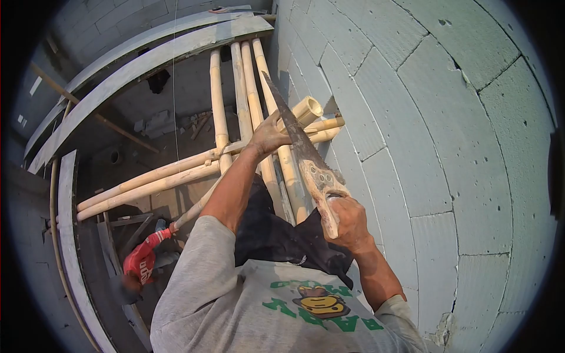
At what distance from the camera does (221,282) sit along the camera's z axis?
0.678ft

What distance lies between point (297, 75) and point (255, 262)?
3.882ft

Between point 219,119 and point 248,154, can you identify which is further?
point 219,119

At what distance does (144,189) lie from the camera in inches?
28.22

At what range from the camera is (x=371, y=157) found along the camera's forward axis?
67.8 cm

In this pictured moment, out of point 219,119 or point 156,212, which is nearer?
point 219,119

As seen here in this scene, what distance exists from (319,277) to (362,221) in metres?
0.207

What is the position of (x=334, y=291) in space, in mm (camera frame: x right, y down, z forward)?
(117, 272, 354)

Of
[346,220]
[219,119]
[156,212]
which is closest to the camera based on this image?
[346,220]

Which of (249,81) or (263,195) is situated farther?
(249,81)

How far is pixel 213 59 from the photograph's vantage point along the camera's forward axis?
2.901 feet

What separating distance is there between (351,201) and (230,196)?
0.236 m

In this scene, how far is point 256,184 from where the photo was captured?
55.1 centimetres

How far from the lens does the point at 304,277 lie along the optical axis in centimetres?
40.5

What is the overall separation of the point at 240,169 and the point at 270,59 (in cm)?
166.3

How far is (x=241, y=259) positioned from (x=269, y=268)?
0.257 feet

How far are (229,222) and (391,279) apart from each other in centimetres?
35.4

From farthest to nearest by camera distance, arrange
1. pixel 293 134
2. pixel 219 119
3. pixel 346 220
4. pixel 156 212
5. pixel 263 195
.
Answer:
pixel 156 212 > pixel 219 119 > pixel 263 195 > pixel 293 134 > pixel 346 220

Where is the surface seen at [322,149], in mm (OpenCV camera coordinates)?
(230, -161, 1084)

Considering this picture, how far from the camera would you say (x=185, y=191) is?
2.374m

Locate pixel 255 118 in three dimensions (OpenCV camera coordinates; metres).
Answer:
(-0.144, -0.286, 0.867)

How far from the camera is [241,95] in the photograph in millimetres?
857

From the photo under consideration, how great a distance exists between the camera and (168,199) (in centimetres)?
218.3
